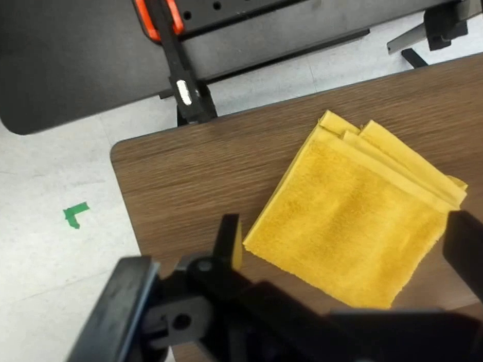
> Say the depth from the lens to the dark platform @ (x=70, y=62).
Maybe 0.325 meters.
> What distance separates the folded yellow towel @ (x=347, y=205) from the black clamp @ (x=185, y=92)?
~0.218 meters
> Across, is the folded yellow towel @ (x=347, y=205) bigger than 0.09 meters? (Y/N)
Y
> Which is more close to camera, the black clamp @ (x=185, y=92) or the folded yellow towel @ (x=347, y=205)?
Pretty sure it's the black clamp.
